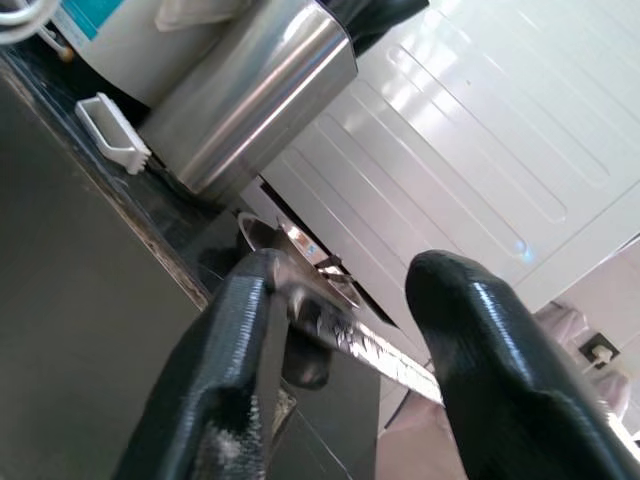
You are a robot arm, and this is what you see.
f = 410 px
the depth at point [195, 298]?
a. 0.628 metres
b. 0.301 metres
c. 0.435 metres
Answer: b.
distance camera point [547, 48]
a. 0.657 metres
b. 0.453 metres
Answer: a.
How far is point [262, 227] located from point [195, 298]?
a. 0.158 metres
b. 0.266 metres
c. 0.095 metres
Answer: a.
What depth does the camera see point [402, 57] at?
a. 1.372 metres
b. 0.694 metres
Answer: b.
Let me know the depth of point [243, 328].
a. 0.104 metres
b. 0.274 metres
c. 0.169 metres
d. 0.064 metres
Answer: d.
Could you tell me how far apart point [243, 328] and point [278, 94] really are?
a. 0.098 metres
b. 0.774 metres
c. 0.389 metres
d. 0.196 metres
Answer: c.
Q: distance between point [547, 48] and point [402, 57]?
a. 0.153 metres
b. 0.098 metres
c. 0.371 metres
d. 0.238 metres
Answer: d.
